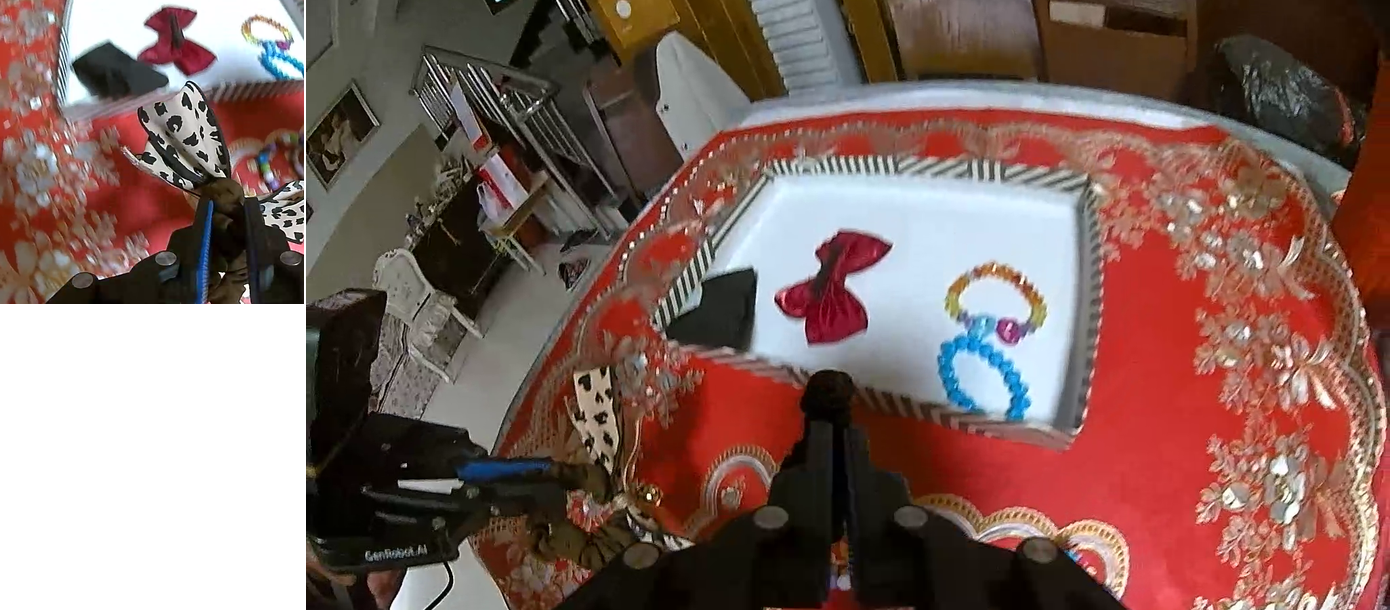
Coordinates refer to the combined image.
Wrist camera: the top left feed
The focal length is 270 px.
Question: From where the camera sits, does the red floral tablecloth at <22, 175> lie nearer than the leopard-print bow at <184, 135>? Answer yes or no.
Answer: No

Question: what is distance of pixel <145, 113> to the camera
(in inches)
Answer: 5.8in

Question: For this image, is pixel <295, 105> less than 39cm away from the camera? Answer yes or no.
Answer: Yes

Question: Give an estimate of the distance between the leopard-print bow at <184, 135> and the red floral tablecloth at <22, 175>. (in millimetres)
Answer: 186mm

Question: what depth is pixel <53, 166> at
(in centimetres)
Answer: 25.2cm

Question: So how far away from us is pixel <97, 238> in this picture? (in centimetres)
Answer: 22.9cm

